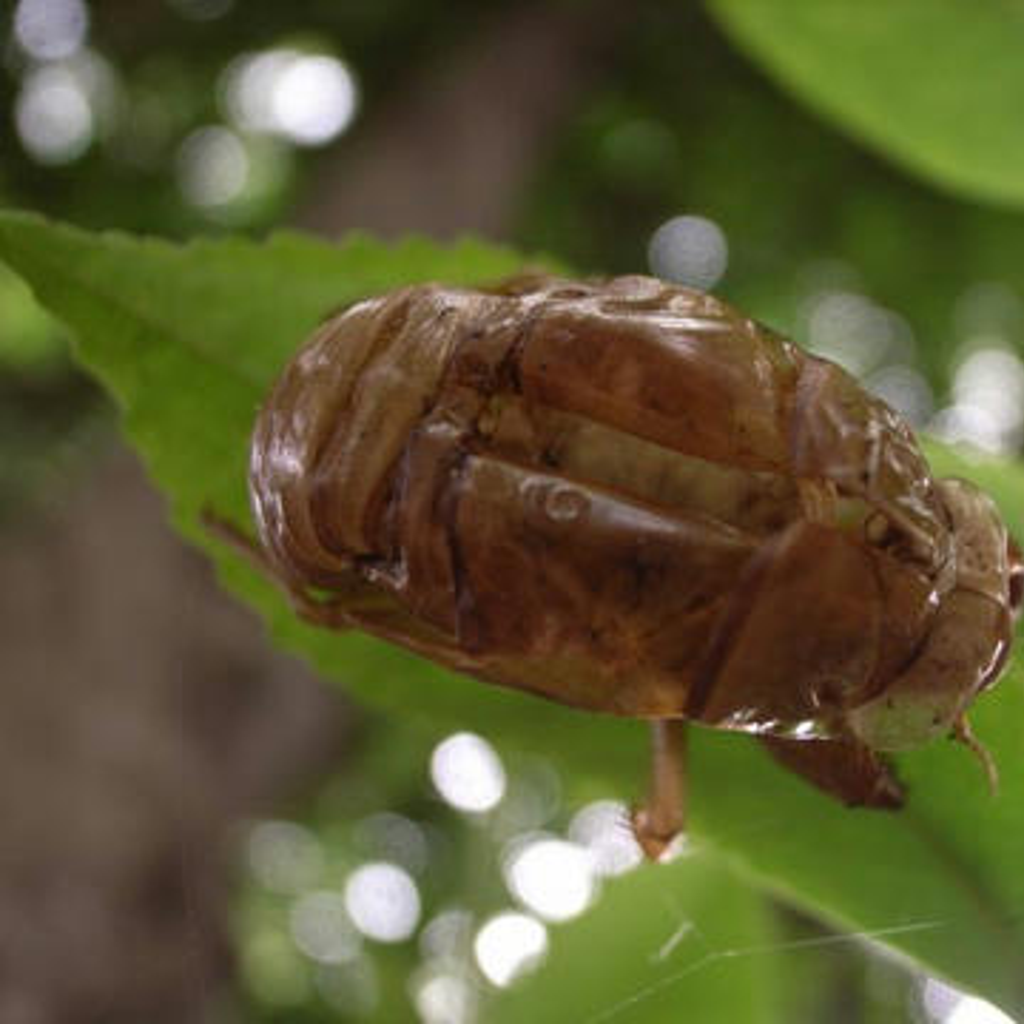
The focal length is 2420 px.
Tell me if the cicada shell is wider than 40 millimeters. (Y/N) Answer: N
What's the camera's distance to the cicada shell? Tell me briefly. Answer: The z-distance from the camera to the cicada shell is 79 millimeters.
